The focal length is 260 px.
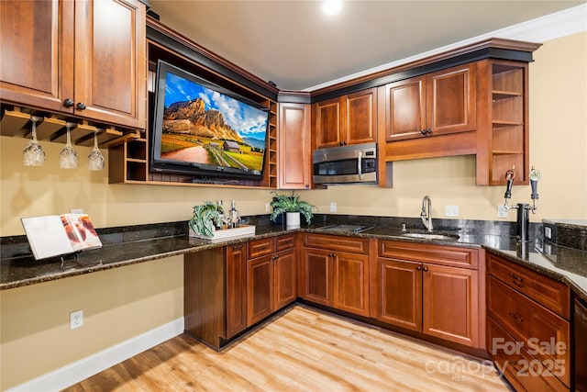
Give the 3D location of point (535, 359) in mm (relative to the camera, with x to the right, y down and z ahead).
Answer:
(1372, 927, 1484)

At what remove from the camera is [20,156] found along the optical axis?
5.43ft

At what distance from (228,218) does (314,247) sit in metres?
1.02

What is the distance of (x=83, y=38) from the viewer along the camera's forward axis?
1.47 m

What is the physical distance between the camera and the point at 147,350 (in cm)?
224

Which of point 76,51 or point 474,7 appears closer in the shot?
point 76,51

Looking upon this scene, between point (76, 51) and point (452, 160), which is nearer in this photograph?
point (76, 51)

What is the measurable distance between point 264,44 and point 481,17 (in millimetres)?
1891

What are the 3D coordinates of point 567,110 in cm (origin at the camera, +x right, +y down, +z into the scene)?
(229, -71, 219)

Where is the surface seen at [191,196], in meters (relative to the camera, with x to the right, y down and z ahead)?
(-1.04, 0.00, 2.66)

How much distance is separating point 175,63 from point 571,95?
11.0ft

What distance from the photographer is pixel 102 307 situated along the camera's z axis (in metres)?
2.00

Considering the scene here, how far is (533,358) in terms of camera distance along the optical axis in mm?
1501

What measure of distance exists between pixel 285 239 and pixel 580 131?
274 centimetres

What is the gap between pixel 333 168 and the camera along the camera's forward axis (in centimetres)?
309

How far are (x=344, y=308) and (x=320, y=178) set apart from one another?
1.47 m

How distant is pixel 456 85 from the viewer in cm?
238

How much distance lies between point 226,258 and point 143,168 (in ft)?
3.18

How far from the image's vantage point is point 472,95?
2301mm

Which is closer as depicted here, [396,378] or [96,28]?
[96,28]

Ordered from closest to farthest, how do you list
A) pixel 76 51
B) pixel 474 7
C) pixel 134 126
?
1. pixel 76 51
2. pixel 134 126
3. pixel 474 7

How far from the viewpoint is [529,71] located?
2316 mm

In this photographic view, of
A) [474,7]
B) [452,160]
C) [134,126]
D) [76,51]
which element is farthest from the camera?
[452,160]
